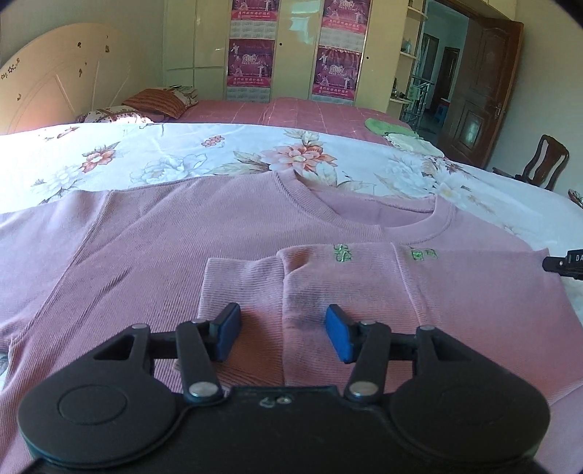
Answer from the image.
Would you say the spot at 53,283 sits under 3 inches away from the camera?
no

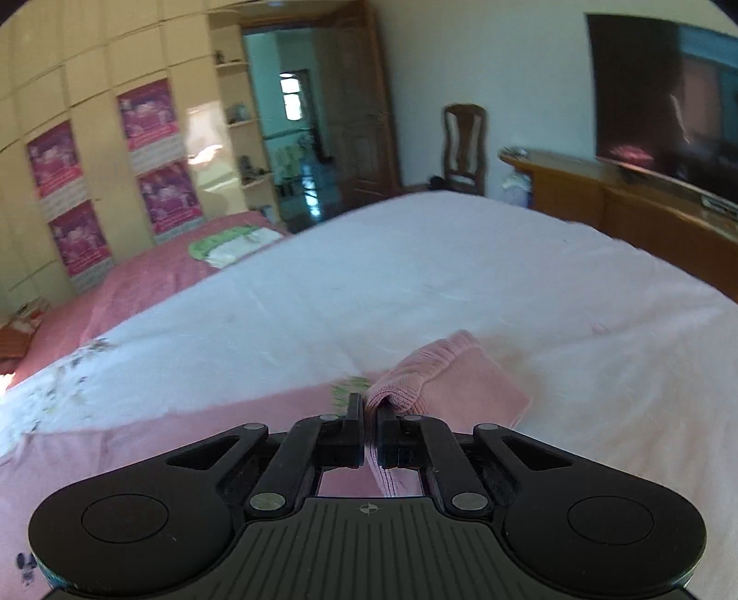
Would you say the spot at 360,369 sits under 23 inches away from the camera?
yes

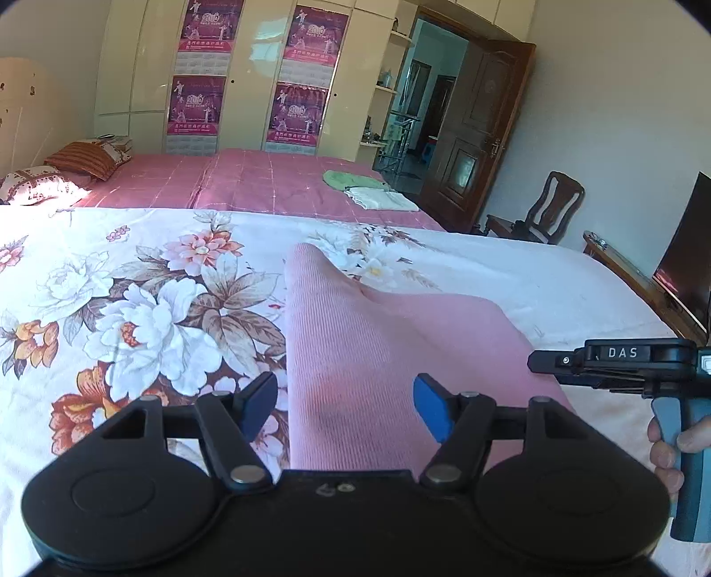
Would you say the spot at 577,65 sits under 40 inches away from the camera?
no

